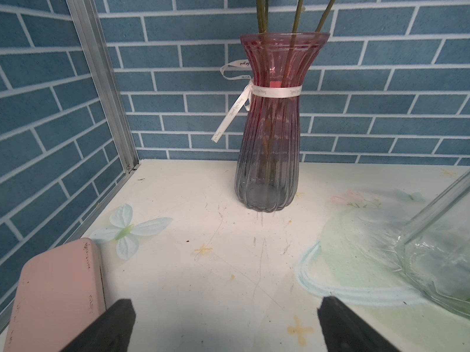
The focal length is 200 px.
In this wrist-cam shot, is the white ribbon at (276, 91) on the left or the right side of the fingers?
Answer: right
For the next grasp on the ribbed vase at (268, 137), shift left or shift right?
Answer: right
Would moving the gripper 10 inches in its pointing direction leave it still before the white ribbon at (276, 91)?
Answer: No
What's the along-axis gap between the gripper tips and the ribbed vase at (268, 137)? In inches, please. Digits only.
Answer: 7.9
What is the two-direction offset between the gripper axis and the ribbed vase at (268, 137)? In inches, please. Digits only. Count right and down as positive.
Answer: (2.2, -1.0)
